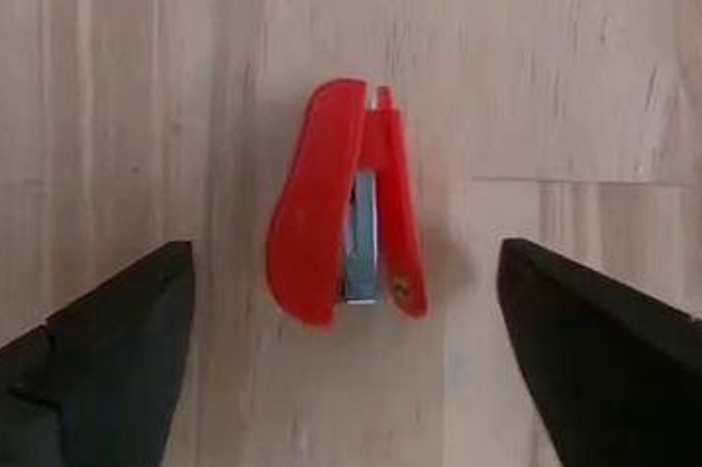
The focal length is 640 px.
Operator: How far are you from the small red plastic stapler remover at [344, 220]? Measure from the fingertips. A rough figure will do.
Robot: It measures 1 cm.
